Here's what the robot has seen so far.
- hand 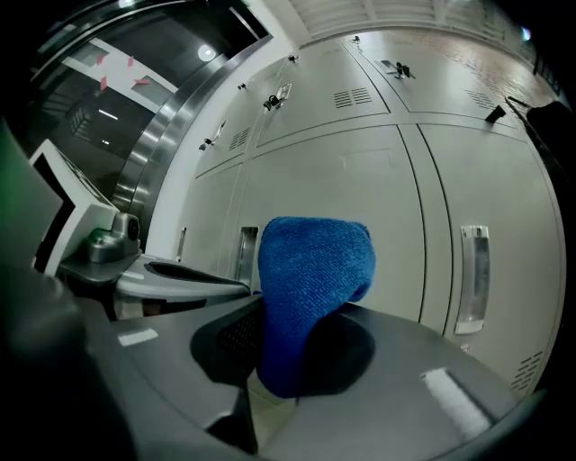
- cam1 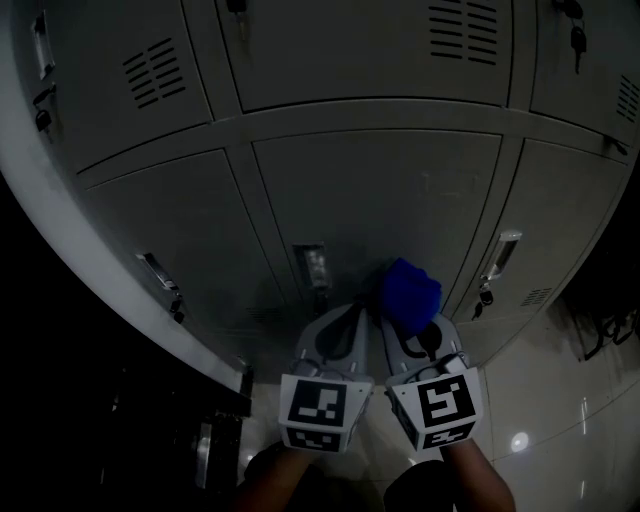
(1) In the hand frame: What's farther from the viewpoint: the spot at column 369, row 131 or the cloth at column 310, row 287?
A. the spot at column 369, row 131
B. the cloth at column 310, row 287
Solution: A
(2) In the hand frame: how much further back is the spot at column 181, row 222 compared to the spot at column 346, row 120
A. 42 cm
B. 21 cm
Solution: B
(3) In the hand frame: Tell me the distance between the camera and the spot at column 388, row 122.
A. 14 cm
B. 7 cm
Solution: A
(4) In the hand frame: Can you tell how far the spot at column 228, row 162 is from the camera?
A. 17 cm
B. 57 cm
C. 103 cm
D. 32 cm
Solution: D
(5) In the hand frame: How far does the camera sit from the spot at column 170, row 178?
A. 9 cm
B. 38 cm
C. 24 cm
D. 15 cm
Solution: B
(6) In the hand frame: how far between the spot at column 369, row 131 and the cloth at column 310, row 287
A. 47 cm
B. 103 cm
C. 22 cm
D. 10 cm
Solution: C
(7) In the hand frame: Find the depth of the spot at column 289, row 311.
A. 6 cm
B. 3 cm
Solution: A
